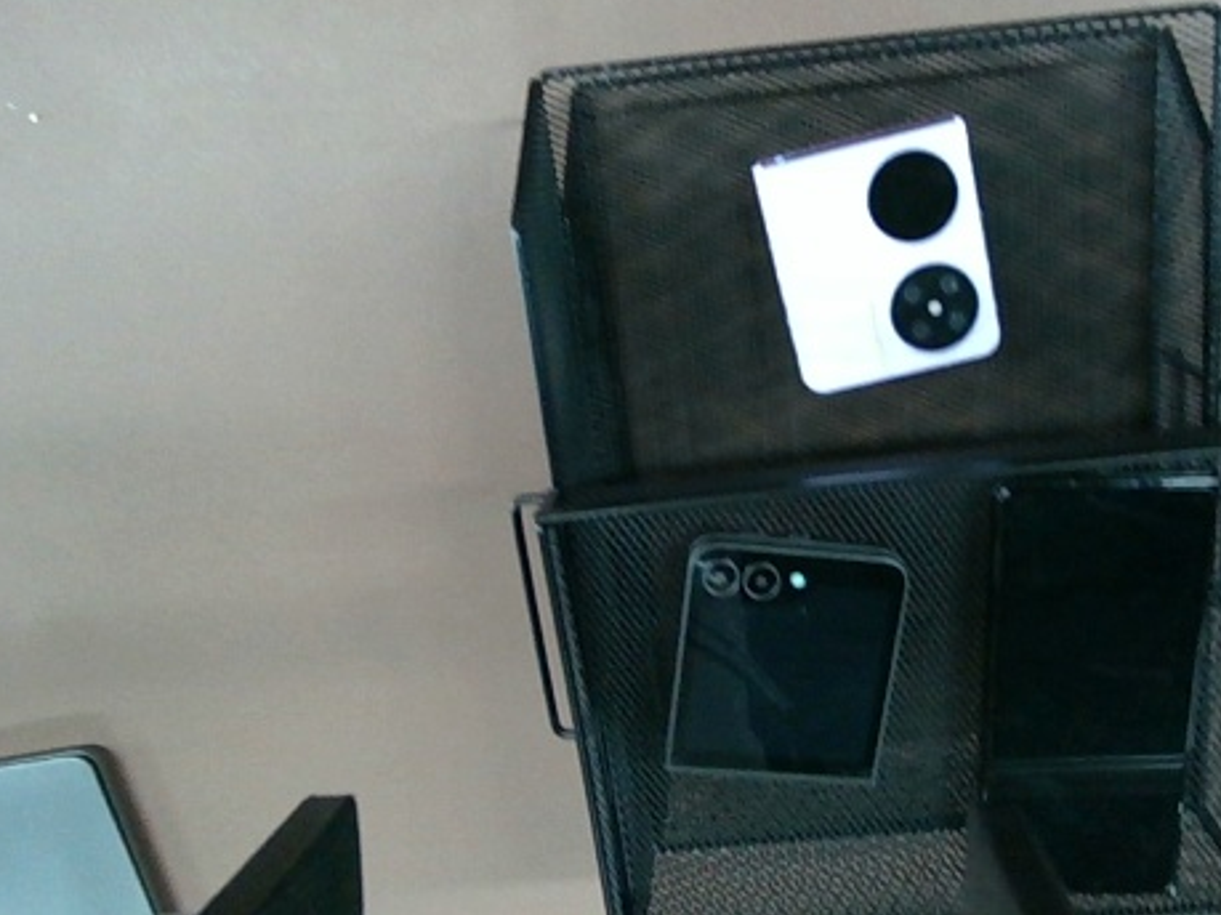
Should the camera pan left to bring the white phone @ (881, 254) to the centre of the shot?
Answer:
no
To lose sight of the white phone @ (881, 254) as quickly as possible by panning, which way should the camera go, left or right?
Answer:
left
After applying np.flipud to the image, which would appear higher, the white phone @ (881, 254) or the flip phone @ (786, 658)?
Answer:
the flip phone
